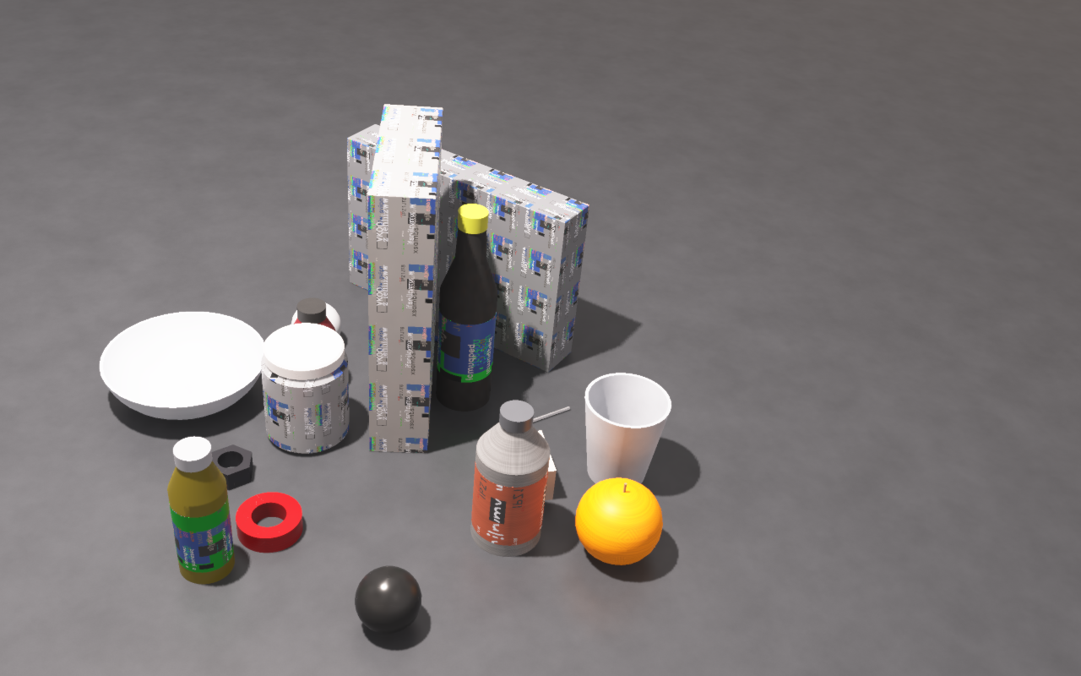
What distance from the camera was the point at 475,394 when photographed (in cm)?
118.7

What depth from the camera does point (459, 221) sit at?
1.084m

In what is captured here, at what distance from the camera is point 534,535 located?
1031 millimetres

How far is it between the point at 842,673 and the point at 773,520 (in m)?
0.185

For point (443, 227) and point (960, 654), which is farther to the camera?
point (443, 227)

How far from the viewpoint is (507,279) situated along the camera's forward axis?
1.232 metres

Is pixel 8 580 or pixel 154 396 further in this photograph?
pixel 154 396

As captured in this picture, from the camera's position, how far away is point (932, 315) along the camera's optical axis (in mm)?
1435

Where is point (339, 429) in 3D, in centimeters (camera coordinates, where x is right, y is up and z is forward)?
(-20.4, -9.3, 112.2)

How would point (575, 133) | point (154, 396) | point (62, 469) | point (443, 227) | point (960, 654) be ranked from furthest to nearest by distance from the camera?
point (575, 133), point (443, 227), point (154, 396), point (62, 469), point (960, 654)

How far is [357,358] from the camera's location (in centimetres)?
125.7

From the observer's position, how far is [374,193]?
960 millimetres

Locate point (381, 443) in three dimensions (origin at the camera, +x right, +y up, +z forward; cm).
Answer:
(-16.3, -10.7, 112.6)

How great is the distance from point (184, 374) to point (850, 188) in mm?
1046

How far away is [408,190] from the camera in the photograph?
38.19 inches

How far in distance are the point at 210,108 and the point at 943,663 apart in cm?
134.2

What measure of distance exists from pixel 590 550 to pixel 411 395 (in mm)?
236
